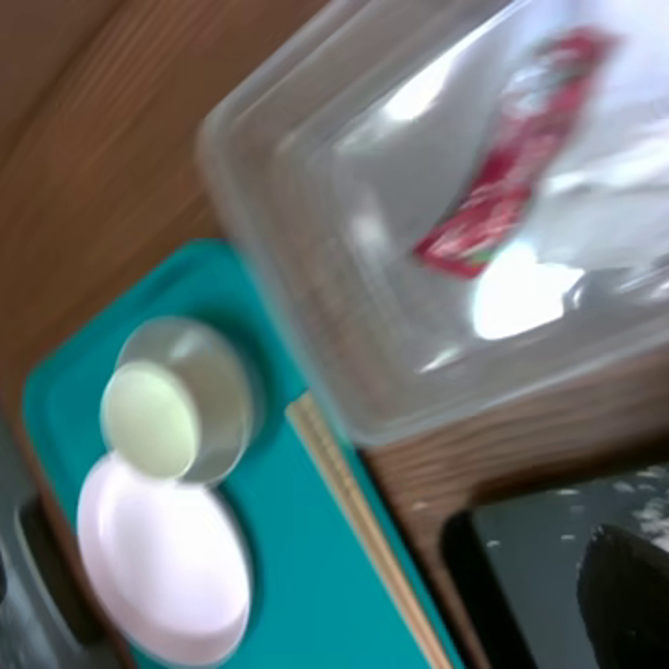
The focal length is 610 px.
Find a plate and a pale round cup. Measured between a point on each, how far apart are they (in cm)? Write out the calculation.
Plate: pixel (164, 554), depth ≈ 50.6 cm
Pale round cup: pixel (179, 402), depth ≈ 36.0 cm
Gap in the image plane ≈ 15.1 cm
Depth gap = 50.6 - 36.0 = 14.6 cm
Total distance = √(gap in the image plane² + depth gap²) = √(15.1² + 14.6²) = 21.0 cm
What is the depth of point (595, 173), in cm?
28.4
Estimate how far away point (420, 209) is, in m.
0.357
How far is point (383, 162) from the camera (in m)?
0.363
